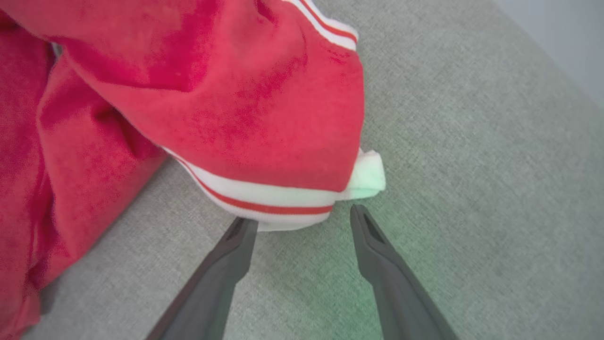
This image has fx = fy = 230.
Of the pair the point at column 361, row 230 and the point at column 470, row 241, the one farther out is the point at column 470, row 241.
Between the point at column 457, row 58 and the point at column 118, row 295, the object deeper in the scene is the point at column 457, row 58.
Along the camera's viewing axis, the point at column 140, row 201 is 0.131 metres out.
